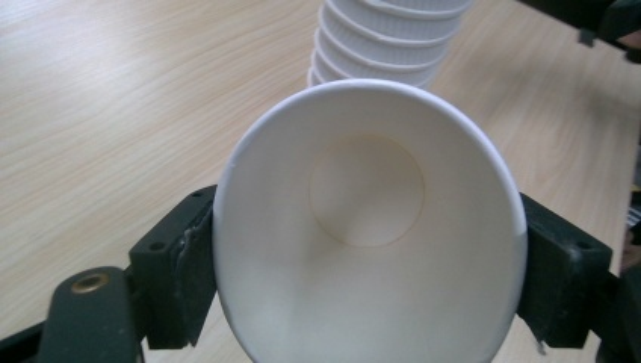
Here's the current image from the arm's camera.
farther from lens, the spot at pixel 384,273 or the spot at pixel 41,223: the spot at pixel 41,223
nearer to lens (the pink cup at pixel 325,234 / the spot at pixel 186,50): not found
the spot at pixel 463,135 z distance from camera: 2.9 inches
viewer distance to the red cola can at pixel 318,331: no red cola can visible
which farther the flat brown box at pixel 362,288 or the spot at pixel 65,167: not in this picture
